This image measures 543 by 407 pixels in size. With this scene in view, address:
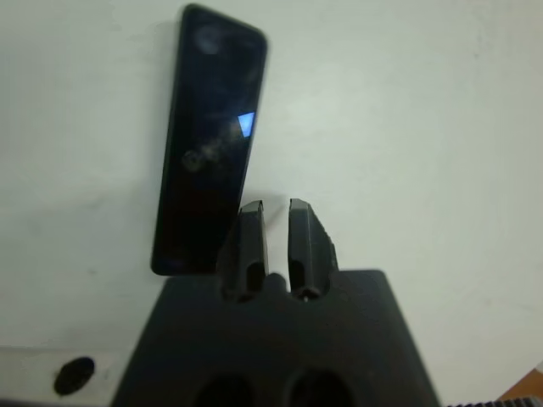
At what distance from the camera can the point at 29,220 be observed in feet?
0.293

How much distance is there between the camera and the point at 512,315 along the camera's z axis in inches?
10.48

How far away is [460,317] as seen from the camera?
226mm

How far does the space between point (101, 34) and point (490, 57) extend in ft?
0.616

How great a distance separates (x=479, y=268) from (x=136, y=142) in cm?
25.8

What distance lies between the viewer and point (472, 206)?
0.176 metres

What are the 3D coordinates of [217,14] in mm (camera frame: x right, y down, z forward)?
(-22, -70, 86)

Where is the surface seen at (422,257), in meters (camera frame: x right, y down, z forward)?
(0.100, 0.028, 0.176)

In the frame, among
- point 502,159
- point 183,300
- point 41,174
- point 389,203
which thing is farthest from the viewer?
point 502,159

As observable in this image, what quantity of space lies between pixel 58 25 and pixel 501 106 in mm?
220

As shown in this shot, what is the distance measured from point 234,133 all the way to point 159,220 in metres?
0.047

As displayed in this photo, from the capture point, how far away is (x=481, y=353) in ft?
0.890

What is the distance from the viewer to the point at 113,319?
0.370ft

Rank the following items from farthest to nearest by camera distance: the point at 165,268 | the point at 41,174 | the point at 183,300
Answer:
the point at 165,268, the point at 41,174, the point at 183,300

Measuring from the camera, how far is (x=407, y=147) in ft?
0.454

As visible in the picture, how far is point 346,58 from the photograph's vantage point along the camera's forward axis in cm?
10.9

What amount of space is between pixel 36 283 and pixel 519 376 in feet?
1.855

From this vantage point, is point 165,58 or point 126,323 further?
point 126,323

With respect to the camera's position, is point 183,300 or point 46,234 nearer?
point 183,300

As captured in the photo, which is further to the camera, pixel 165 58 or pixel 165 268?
pixel 165 268

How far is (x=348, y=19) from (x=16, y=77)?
12.1cm

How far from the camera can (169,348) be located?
0.159 ft

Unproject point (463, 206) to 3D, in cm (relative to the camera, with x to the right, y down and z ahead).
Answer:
(12.6, -0.8, 17.3)
